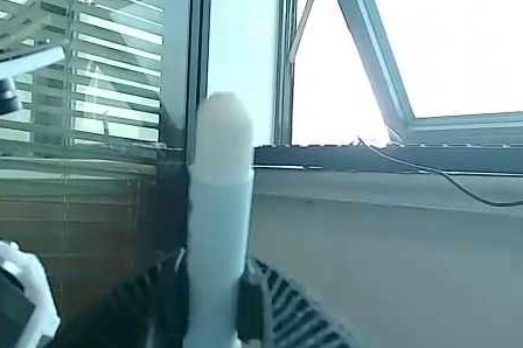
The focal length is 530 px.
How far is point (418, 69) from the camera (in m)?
0.815
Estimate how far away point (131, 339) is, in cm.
9.5
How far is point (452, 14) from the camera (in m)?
0.742
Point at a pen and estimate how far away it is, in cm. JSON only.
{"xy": [213, 272], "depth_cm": 12.1}
